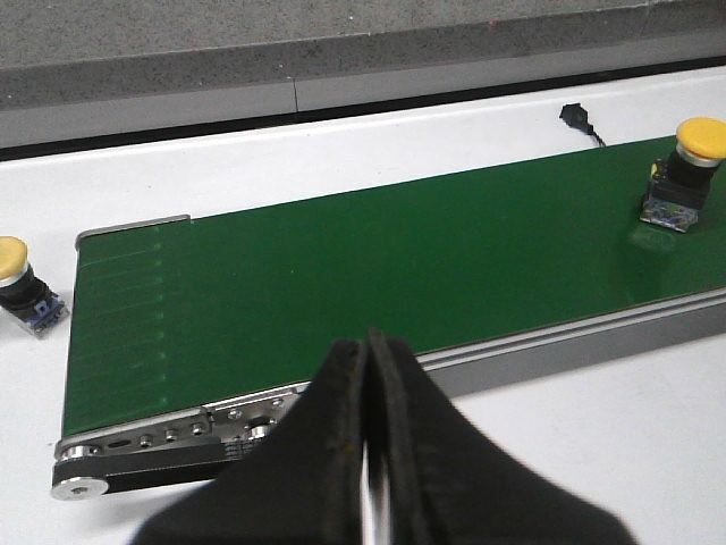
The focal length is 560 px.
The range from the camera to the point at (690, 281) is 38.1 cm.
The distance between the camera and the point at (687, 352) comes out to 42.6 cm.
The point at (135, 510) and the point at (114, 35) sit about 40.6 cm from each other.
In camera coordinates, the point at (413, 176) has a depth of 54.8 cm.
